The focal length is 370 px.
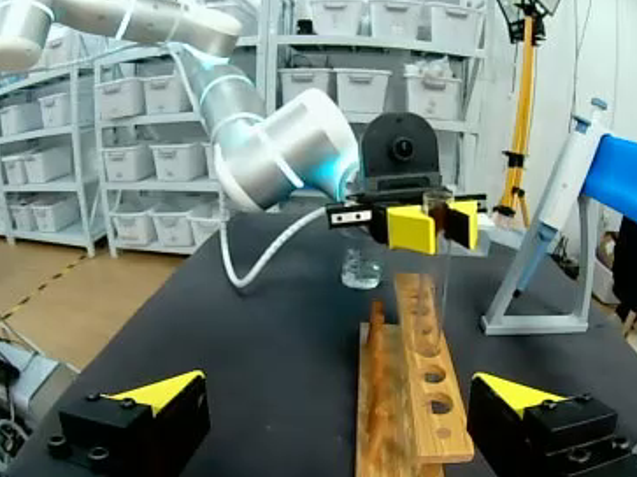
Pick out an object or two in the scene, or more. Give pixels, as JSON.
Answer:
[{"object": "beaker", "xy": [360, 265]}, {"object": "rack", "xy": [402, 400]}]

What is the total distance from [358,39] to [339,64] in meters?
0.445

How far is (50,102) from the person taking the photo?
2015 millimetres

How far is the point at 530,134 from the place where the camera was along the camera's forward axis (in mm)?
2185

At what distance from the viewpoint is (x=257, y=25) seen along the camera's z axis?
1.940 m

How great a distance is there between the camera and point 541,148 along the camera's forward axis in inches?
86.52

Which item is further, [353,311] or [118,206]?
[118,206]

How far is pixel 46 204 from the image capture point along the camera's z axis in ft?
7.942

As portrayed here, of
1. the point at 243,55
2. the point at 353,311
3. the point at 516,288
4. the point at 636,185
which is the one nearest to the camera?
the point at 636,185

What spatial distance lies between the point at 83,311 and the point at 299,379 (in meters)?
1.913

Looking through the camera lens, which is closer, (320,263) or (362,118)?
(320,263)

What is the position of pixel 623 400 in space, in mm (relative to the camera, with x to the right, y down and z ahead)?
(336, 179, 276)

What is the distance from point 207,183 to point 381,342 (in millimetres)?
1975

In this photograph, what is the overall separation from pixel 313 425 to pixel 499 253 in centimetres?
53.1

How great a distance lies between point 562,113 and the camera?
209.1 cm

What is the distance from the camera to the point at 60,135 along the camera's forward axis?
2.575m

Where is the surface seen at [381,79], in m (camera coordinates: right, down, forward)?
(0.313, -0.814, 1.754)

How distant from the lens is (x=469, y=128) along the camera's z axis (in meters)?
1.802
